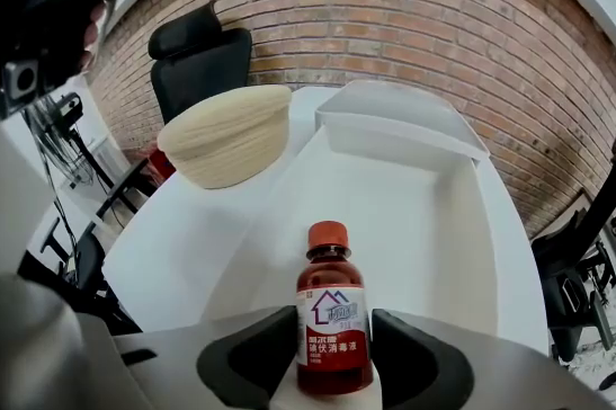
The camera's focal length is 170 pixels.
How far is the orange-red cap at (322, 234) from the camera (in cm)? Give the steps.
Actual size ~ 2.5 cm
Opposite edges: (308, 235), (346, 234)
Size in pixels = sqrt((346 - 308)**2 + (235 - 234)**2) = 38 px
Distance from the camera = focal length * actual size / size in pixels = 170 * 2.5 / 38 = 11.2 cm
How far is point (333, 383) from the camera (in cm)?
7.0
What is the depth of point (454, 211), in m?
0.149
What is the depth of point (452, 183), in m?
0.167
